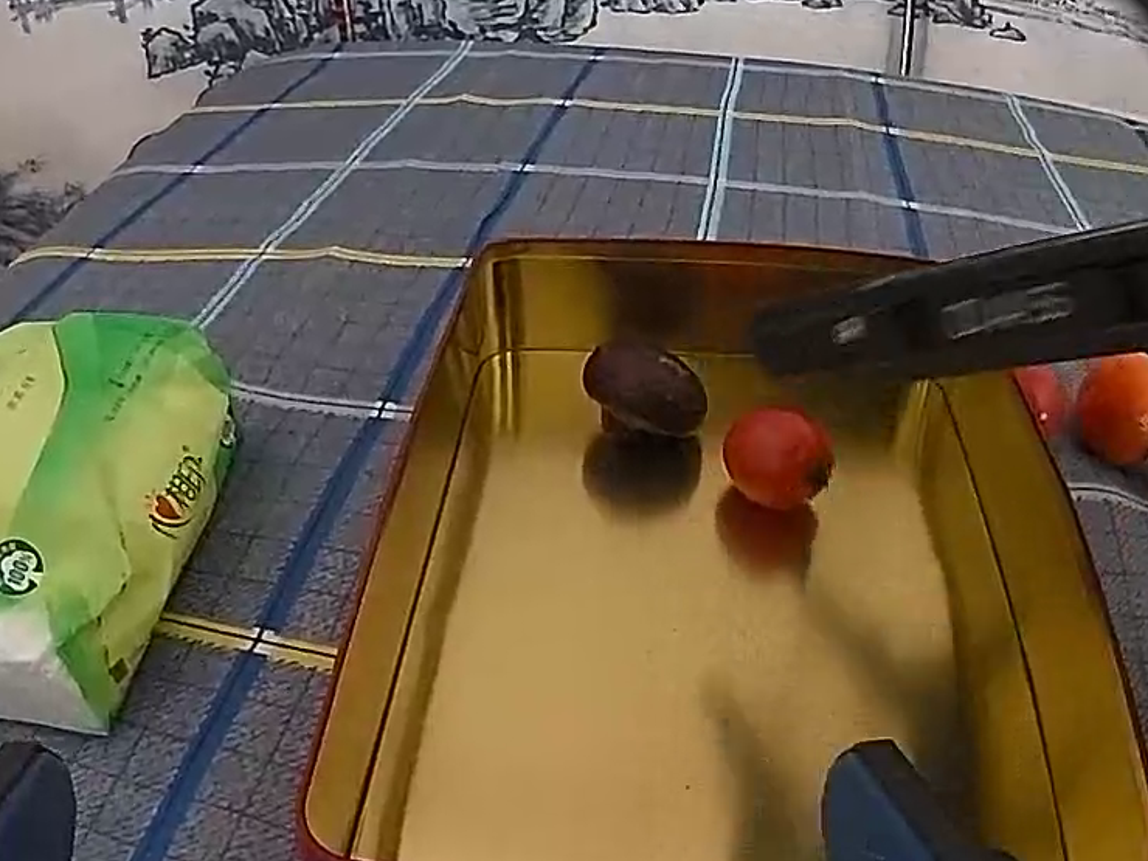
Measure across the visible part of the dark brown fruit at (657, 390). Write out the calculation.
True size ~ 4.0 cm
Endpoints: (583, 381), (706, 397)
Apparent size = sqrt((706 - 583)**2 + (397 - 381)**2) = 124 px
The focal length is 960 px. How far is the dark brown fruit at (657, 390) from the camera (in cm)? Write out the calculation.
Distance from the camera = focal length * true size / apparent size = 960 * 4.0 / 124 = 31.0 cm
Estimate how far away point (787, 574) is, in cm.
26.4
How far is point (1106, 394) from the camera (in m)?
0.269
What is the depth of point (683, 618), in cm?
25.7
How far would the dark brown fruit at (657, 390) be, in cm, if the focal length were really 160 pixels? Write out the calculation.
Distance from the camera = focal length * true size / apparent size = 160 * 4.0 / 124 = 5.2 cm
